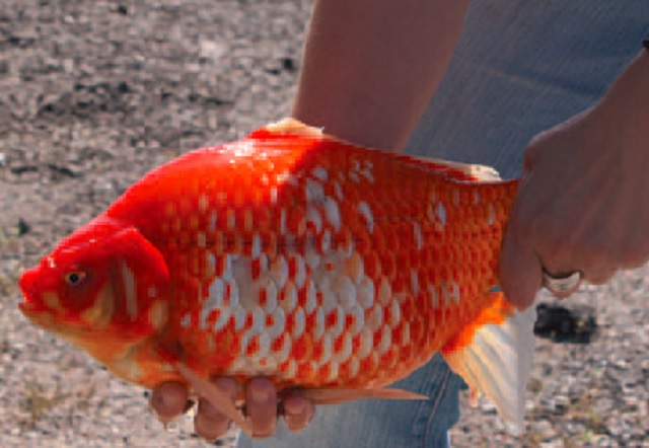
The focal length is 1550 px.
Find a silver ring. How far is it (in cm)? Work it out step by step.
Position in the image: (561, 282)
Endpoints: (544, 283), (580, 281)
Apparent size = sqrt((580 - 544)**2 + (283 - 281)**2) = 36 px
Physical size ~ 1.8 cm
Depth = focal length * physical size / apparent size = 1550 * 1.8 / 36 = 77.5 cm
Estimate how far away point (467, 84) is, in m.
0.886
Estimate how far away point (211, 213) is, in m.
0.666
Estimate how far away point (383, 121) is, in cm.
76.5
